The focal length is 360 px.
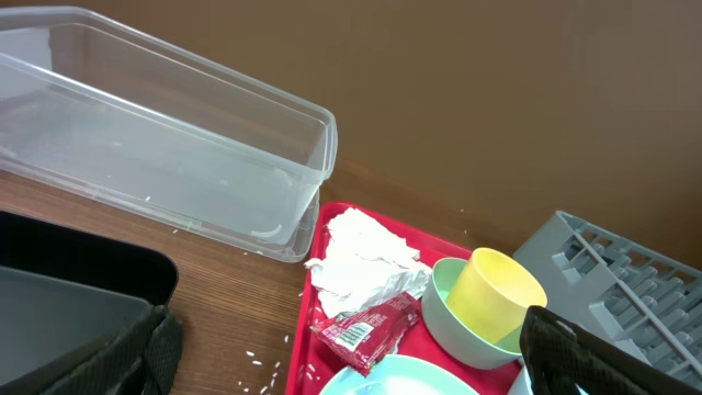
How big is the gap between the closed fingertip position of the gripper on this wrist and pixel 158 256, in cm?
20.0

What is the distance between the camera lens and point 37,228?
0.750ft

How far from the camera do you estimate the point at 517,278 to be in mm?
351

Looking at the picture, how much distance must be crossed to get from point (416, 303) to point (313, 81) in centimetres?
37.3

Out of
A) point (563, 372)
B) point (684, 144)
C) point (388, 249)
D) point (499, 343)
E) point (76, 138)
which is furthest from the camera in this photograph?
point (684, 144)

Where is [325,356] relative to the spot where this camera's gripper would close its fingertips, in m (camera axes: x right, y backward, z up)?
(-0.020, -0.187, -0.092)

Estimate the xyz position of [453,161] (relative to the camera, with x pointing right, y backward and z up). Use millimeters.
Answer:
(182, -633, 65)

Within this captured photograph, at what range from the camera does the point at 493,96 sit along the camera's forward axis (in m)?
0.575

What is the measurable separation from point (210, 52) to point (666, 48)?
697mm

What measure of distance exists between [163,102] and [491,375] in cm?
48.7

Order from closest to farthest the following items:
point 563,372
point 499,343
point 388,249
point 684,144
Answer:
point 563,372 < point 499,343 < point 388,249 < point 684,144

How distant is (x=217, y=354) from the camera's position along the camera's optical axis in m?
0.251

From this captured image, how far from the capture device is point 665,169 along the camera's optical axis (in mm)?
644

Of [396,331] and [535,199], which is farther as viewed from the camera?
[535,199]

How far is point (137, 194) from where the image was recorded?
0.331 m

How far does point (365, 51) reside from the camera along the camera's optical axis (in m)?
0.538

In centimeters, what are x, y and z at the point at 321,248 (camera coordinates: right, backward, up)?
(-3.2, -38.5, -5.4)

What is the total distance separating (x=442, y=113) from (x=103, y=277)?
51.0 cm

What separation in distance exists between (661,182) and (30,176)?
0.929 metres

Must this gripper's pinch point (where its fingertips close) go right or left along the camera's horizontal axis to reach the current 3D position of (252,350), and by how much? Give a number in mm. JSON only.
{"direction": "left", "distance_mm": 73}

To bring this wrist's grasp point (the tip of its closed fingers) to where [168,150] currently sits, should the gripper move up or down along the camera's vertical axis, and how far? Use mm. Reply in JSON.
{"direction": "up", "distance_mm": 74}

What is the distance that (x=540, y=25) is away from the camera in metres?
0.523

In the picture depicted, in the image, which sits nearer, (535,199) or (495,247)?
(495,247)

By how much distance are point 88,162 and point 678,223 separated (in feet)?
3.194

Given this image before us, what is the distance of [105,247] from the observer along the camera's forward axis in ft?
0.785

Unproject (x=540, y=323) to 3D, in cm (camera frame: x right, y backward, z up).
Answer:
(4.6, -8.6, -3.0)

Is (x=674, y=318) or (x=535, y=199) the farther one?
(x=535, y=199)
